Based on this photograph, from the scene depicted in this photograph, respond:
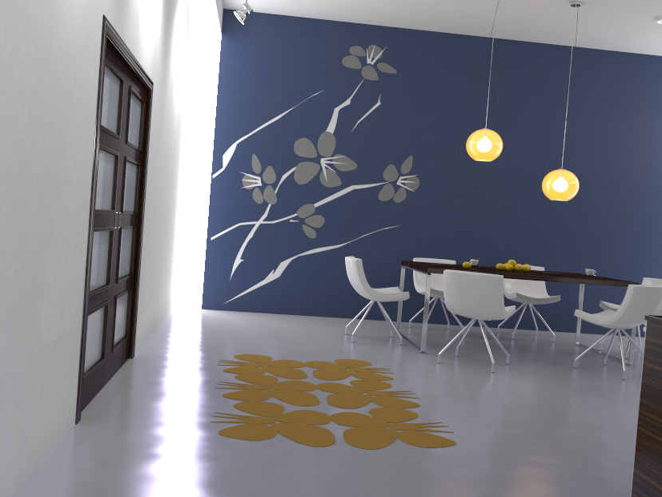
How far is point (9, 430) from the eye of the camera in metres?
2.55

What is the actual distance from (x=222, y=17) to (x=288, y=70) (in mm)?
962

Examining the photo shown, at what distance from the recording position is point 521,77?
8.62 meters

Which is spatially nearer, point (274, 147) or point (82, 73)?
point (82, 73)

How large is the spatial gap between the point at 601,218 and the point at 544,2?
2.93 meters

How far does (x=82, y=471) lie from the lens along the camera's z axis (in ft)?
9.72

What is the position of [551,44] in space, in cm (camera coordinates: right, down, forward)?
(268, -248, 865)

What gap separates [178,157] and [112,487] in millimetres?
4989

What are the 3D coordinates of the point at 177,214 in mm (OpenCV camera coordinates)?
(-1674, -371, 7718)

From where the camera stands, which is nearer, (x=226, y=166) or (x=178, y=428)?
(x=178, y=428)

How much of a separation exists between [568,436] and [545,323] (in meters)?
3.99

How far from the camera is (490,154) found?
22.7 ft

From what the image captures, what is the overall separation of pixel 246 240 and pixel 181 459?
207 inches

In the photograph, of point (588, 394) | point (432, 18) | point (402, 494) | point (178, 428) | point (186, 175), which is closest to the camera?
point (402, 494)

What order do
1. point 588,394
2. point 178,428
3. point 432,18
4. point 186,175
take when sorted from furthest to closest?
point 186,175, point 432,18, point 588,394, point 178,428

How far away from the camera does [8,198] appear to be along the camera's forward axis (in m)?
2.36

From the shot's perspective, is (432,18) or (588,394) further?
(432,18)

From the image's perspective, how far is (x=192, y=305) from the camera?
8600mm

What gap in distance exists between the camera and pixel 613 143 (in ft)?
28.8

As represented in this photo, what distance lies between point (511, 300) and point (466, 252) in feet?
3.00

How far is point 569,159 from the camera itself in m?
8.74

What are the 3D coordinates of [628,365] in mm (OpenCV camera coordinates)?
(2797, 1101, 6696)

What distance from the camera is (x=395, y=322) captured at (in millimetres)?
8482
